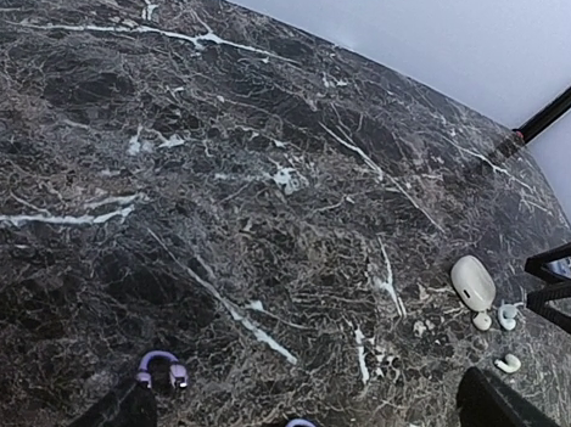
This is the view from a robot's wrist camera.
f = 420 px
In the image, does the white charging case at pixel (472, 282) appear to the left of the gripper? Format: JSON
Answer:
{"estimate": false}
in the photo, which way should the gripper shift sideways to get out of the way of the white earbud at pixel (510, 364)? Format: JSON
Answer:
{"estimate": "left"}
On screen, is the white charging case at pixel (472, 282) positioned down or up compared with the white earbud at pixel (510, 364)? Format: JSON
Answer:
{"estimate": "up"}
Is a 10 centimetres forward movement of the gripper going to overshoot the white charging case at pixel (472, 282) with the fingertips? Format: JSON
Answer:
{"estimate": false}
